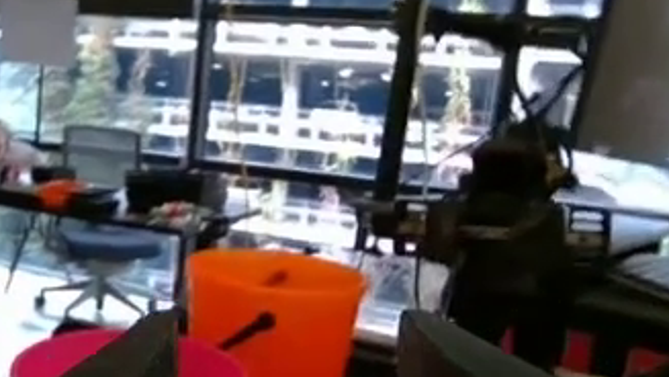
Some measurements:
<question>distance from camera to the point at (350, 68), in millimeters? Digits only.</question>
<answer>3455</answer>
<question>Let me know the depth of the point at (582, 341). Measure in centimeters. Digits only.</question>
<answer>109.6</answer>
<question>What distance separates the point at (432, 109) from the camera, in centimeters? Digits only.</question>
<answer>315.2</answer>
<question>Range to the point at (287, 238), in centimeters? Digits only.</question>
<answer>350.5</answer>
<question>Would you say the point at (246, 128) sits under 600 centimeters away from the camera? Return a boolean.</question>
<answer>True</answer>
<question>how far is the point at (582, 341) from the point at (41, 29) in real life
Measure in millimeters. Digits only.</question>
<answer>3044</answer>
